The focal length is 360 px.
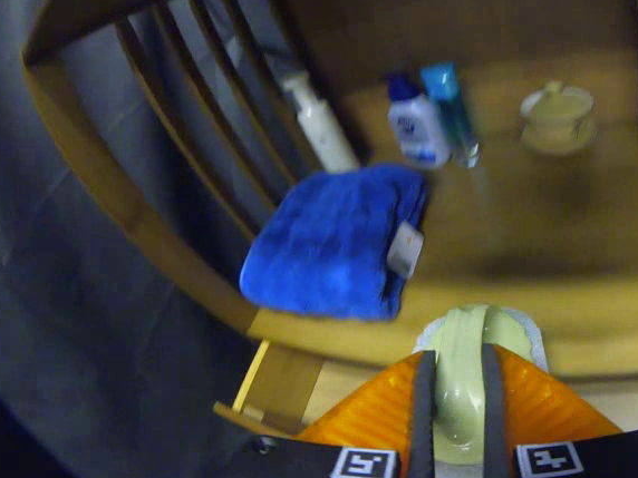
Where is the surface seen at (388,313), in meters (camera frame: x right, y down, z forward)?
(0.054, 0.071, 0.291)

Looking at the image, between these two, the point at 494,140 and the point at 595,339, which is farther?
the point at 494,140

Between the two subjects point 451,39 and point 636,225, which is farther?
point 451,39

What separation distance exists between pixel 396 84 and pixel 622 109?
29.8 centimetres

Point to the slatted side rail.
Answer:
[202,94]

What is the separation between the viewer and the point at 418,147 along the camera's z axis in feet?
1.306

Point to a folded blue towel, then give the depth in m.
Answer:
[336,239], 0.336 m

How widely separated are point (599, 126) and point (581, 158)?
84mm

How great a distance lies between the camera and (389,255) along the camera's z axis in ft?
1.023

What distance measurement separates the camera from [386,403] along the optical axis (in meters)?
0.103

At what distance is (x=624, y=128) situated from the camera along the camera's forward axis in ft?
0.993

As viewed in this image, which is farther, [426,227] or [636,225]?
[426,227]

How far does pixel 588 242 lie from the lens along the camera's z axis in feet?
0.813

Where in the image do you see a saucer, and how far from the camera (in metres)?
(559,148), 0.331 metres

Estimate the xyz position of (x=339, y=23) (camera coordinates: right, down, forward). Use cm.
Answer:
(0.0, -29.1, 36.3)

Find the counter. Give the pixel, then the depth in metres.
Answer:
[626,261], 0.214 metres

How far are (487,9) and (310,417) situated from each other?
56.1cm

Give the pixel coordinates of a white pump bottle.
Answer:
[319, 122]

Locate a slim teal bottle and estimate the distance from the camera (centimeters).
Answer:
(451, 110), 34.5 centimeters

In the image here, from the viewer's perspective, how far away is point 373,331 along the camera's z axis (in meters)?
0.301

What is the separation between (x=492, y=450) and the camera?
0.226ft

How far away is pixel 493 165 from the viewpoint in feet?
1.234

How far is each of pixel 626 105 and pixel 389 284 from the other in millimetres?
388
